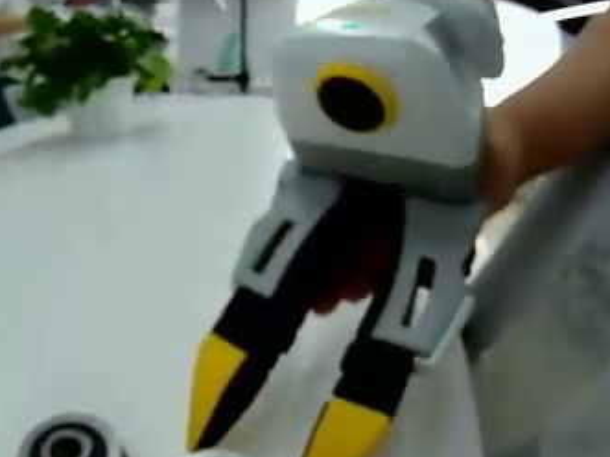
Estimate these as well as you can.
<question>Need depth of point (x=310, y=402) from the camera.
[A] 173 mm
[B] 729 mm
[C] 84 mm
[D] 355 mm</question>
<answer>A</answer>
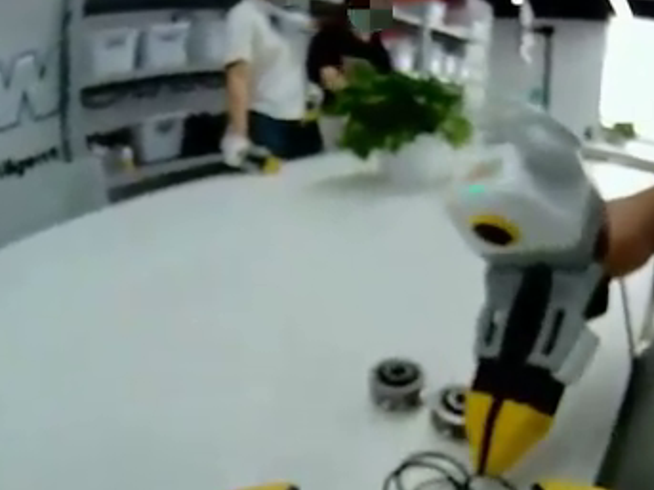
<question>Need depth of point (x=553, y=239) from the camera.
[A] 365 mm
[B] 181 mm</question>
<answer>B</answer>
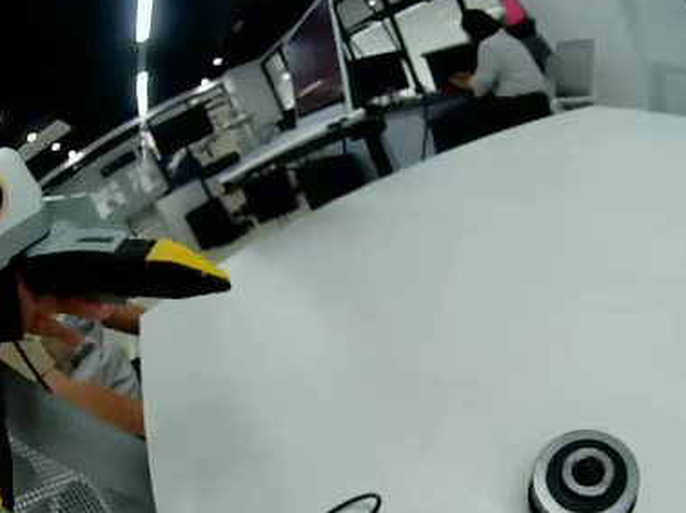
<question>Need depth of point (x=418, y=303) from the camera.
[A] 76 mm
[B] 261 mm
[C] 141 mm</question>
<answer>B</answer>
